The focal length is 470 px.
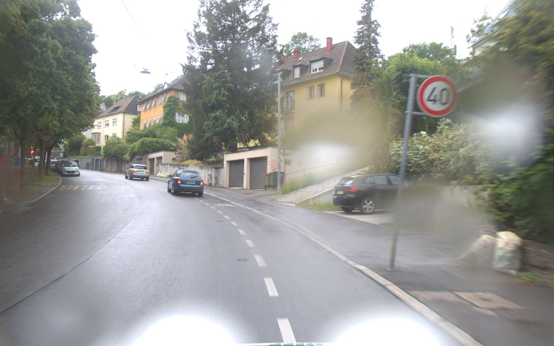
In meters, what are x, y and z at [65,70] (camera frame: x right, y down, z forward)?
(-8.99, -3.97, 19.41)

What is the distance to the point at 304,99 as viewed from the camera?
49.8 meters

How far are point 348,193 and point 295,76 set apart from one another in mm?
37262

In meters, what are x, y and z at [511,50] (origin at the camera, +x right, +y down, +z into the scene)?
(3.63, -1.81, 7.38)

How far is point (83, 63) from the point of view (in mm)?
19175

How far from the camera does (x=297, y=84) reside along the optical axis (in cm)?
5041

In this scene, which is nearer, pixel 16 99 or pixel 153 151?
pixel 16 99

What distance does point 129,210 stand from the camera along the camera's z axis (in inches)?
669

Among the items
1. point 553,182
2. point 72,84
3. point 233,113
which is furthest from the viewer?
point 233,113

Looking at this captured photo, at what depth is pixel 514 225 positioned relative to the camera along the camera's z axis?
25.8 feet

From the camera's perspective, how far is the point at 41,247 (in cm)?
925

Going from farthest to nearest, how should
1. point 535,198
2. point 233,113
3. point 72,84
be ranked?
1. point 233,113
2. point 72,84
3. point 535,198

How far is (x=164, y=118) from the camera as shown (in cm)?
7345

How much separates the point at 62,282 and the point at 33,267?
142 centimetres

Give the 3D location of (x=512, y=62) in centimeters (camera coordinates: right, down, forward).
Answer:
(357, -159, 719)

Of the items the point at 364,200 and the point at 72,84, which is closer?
the point at 364,200

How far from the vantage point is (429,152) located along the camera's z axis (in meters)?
20.4

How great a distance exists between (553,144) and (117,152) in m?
75.0

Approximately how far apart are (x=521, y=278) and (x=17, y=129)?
2511 centimetres

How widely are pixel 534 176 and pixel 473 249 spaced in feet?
5.49

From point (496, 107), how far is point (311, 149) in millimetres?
34244

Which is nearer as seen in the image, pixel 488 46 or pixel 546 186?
pixel 546 186

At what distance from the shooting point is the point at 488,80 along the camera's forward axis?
26.8 feet
